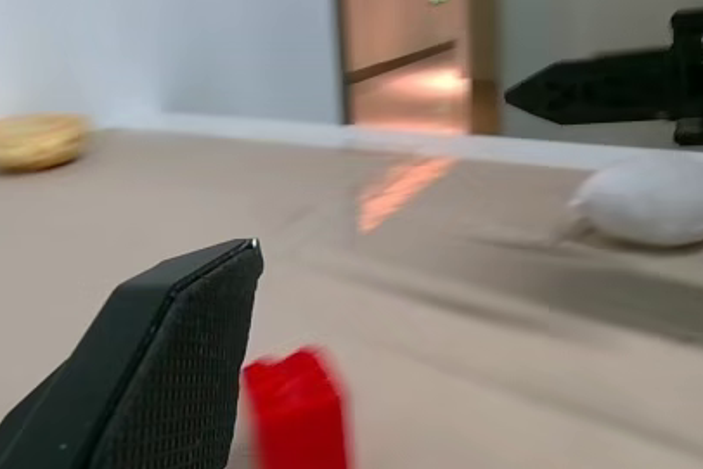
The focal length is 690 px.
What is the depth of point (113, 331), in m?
0.070
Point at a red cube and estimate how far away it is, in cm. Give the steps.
Position in the image: (293, 395)
Opposite edges: (254, 432), (343, 420)
Apparent size = √((343 − 254)² + (432 − 420)²) = 90 px
Real size ≈ 2.9 cm
Distance = focal length × real size ÷ apparent size = 690 × 2.9 ÷ 90 = 22.2 cm
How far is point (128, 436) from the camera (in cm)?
6.2
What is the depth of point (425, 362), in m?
0.302
